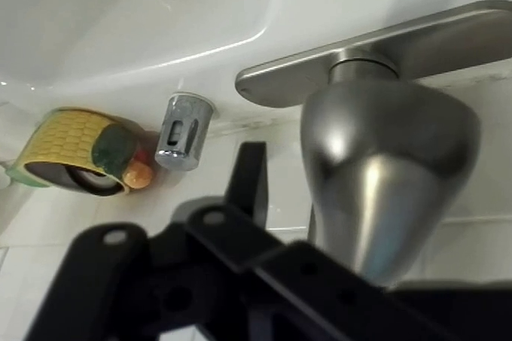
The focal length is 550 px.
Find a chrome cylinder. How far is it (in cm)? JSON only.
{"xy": [184, 132], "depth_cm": 51.1}
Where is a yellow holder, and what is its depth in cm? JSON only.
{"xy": [75, 144], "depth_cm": 56.0}
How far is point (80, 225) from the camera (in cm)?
67.4
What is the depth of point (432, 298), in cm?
9.3
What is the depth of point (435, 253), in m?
0.387
